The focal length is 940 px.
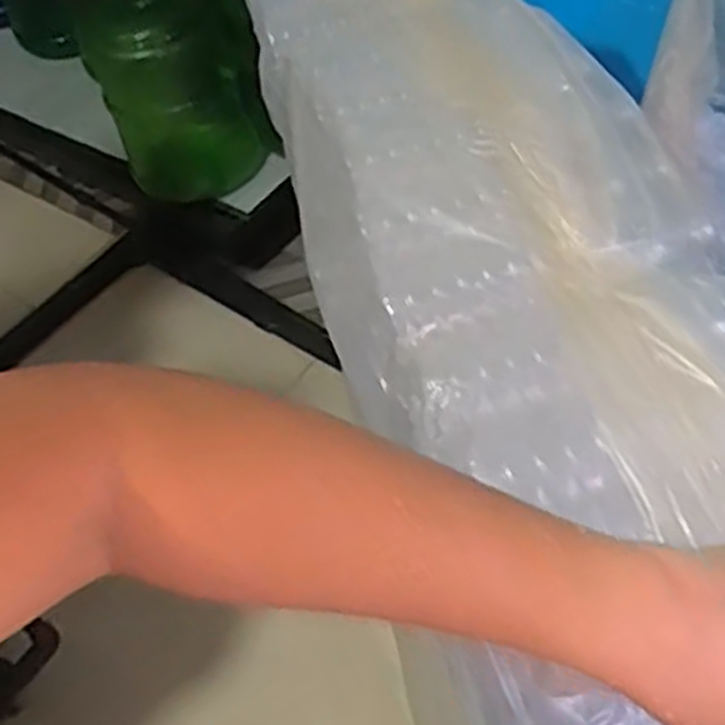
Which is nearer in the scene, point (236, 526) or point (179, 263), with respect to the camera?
point (236, 526)

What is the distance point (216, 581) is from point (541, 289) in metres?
0.258

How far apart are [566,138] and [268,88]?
0.293 metres

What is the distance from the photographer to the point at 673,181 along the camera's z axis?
0.585m

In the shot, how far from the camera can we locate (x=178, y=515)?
32.2 centimetres

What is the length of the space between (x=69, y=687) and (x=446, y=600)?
3.452 feet

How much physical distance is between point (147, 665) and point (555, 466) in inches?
39.40

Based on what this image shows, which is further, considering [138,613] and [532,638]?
[138,613]

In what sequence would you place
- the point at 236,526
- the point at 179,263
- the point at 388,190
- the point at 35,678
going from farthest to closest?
1. the point at 179,263
2. the point at 35,678
3. the point at 388,190
4. the point at 236,526

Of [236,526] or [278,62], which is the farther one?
[278,62]

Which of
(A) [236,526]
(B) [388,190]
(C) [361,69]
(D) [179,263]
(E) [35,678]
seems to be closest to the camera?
(A) [236,526]

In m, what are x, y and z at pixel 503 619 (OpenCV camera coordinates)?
(0.051, 0.092, 0.350)

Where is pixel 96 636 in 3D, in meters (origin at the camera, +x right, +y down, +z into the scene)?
(-0.346, 0.354, 1.285)

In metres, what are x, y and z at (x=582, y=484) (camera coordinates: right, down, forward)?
(0.103, 0.056, 0.444)

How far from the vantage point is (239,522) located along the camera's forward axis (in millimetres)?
332

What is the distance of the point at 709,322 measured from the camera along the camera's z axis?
1.600 ft

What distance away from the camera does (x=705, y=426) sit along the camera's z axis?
443 mm

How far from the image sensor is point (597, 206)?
1.742 feet

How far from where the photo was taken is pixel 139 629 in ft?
4.285

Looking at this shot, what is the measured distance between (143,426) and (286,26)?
1.621ft

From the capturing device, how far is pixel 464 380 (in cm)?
49.0

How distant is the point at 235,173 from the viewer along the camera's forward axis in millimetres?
1889

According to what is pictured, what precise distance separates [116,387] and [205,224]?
1.636 m
